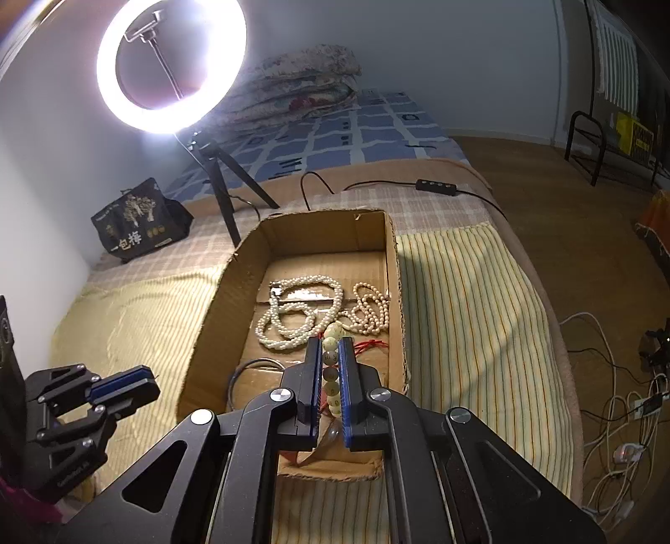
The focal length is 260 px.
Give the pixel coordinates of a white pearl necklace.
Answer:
(293,318)

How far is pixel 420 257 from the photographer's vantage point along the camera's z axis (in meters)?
0.300

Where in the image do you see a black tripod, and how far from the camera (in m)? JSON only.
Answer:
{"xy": [222, 197], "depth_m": 0.375}

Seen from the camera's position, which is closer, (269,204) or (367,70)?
(269,204)

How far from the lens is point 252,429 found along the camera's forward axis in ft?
0.202

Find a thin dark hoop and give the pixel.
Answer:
(247, 368)

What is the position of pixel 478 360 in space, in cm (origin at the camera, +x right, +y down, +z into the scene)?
(13.8, 7.7, 20.2)

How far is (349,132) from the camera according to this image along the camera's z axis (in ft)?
2.373

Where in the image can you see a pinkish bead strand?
(371, 312)

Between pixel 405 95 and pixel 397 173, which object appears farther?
pixel 405 95

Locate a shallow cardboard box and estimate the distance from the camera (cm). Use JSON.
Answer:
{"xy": [226, 289], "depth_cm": 26.4}

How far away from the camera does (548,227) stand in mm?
719

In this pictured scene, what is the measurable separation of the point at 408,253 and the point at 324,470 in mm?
254

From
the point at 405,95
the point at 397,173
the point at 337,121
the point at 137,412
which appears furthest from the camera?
the point at 405,95

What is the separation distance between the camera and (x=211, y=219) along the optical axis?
1.605 ft

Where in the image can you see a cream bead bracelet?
(332, 356)

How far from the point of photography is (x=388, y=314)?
0.839ft

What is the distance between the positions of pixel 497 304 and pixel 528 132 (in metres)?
1.825

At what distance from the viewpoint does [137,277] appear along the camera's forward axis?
0.424 metres

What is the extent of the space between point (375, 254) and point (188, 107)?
341 millimetres

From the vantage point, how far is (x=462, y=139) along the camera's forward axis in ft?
4.208

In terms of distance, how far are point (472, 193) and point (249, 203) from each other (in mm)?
424

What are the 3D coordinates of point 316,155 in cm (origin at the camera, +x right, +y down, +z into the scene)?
(-3.5, -32.4, 62.5)
